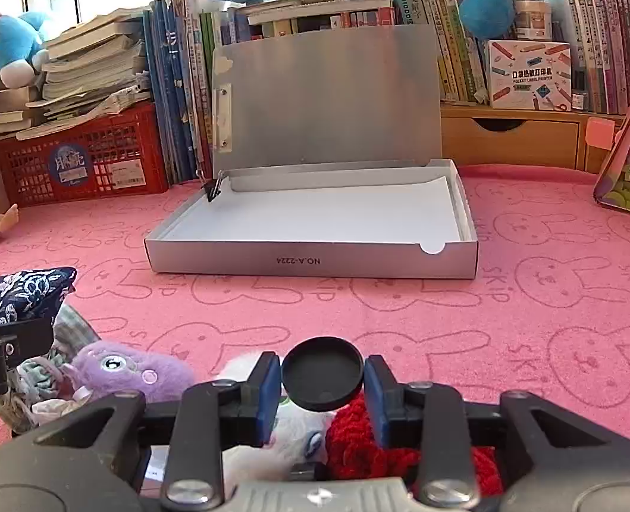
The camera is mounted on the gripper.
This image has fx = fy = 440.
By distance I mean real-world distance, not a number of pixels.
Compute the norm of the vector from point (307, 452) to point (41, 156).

approximately 28.9 in

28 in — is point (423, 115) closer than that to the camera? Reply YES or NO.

YES

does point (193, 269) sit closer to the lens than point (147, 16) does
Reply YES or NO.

YES

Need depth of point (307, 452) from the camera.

approximately 7.1 in

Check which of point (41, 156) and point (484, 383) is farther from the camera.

point (41, 156)

